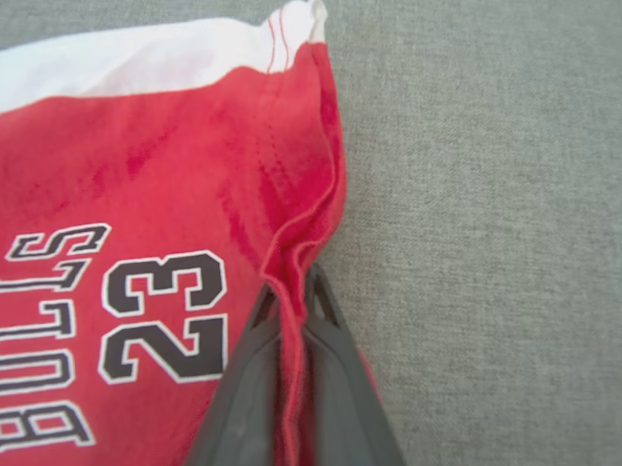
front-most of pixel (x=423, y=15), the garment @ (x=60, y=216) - the garment @ (x=60, y=216)
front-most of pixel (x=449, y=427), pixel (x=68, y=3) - pixel (x=449, y=427)
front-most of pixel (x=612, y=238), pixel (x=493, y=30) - pixel (x=612, y=238)
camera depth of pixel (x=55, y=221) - 0.104m
